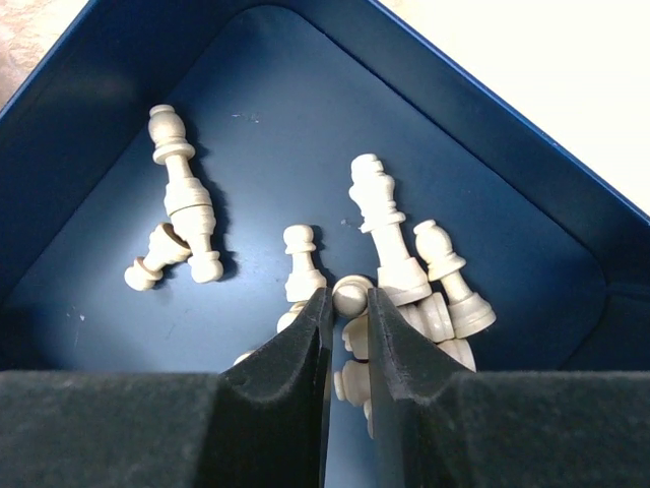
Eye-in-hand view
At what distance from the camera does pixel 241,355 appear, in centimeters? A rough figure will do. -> about 17 centimeters
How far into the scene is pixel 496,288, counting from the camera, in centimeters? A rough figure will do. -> about 16 centimeters
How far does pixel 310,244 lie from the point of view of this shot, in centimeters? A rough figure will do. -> about 16 centimeters
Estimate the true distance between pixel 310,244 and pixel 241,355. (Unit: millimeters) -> about 50 millimeters
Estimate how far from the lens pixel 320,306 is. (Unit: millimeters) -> about 121 millimeters
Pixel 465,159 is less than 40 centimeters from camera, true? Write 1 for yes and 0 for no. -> 1
